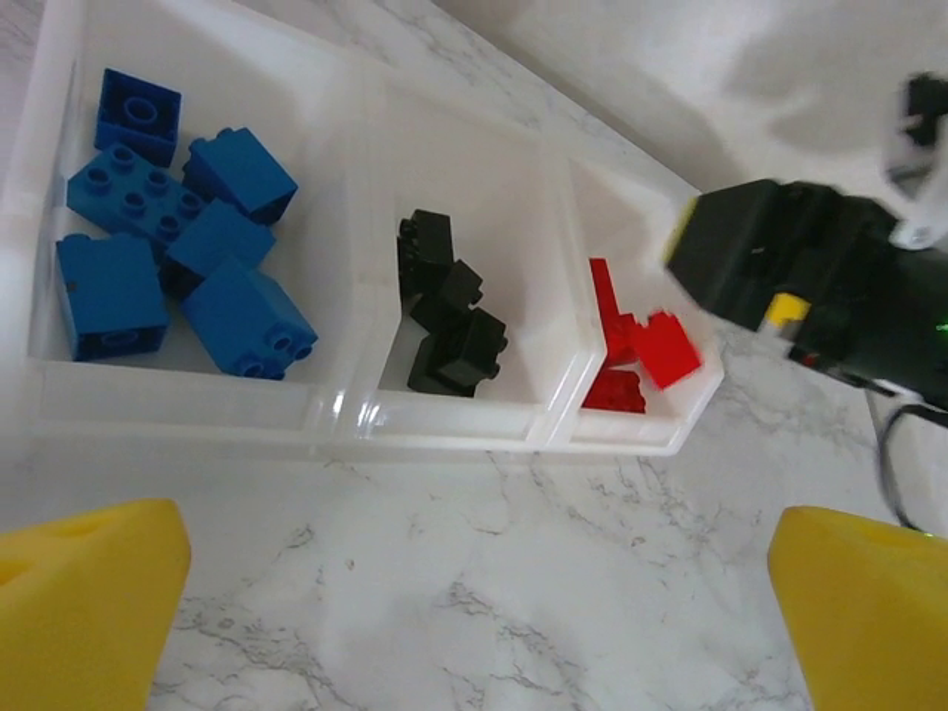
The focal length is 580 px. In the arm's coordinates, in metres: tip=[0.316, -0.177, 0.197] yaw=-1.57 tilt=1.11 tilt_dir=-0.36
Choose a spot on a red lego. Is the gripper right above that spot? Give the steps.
Red lego: at (616, 325)
Where the gripper would land: (206, 598)
Error right in the image ≈ 0.201 m
Error up in the image ≈ 0.171 m
Image right, in the arm's axes = (cos(yaw), sin(yaw)) = (cos(-1.57), sin(-1.57)) = (0.001, -1.000)
Image up, in the arm's axes = (-sin(yaw), cos(yaw)) = (1.000, 0.001)
Move = error right * image right + error up * image up = 0.201 * (0.001, -1.000) + 0.171 * (1.000, 0.001) = (0.171, -0.201) m
Goal = tip + move = (0.316, -0.177) + (0.171, -0.201) = (0.487, -0.378) m
Length of the move = sqrt(0.171^2 + (-0.201)^2) = 0.264 m
Lined up (within 0.02 m)? 0.264 >= 0.02, so no
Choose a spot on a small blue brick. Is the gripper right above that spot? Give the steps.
Small blue brick: at (110, 292)
Where the gripper would land: (206, 598)
Error right in the image ≈ -0.066 m
Error up in the image ≈ 0.102 m
Image right, in the arm's axes = (cos(yaw), sin(yaw)) = (cos(-1.57), sin(-1.57)) = (0.001, -1.000)
Image up, in the arm's axes = (-sin(yaw), cos(yaw)) = (1.000, 0.001)
Move = error right * image right + error up * image up = -0.066 * (0.001, -1.000) + 0.102 * (1.000, 0.001) = (0.102, 0.066) m
Goal = tip + move = (0.316, -0.177) + (0.102, 0.066) = (0.418, -0.111) m
Length of the move = sqrt(0.102^2 + 0.066^2) = 0.121 m
Lined up (within 0.02 m)? 0.121 >= 0.02, so no
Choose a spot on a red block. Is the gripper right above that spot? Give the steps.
Red block: at (670, 356)
Where the gripper would land: (206, 598)
Error right in the image ≈ 0.227 m
Error up in the image ≈ 0.150 m
Image right, in the arm's axes = (cos(yaw), sin(yaw)) = (cos(-1.57), sin(-1.57)) = (0.001, -1.000)
Image up, in the arm's axes = (-sin(yaw), cos(yaw)) = (1.000, 0.001)
Move = error right * image right + error up * image up = 0.227 * (0.001, -1.000) + 0.150 * (1.000, 0.001) = (0.150, -0.227) m
Goal = tip + move = (0.316, -0.177) + (0.150, -0.227) = (0.466, -0.404) m
Length of the move = sqrt(0.150^2 + (-0.227)^2) = 0.272 m
Lined up (within 0.02 m)? 0.272 >= 0.02, so no
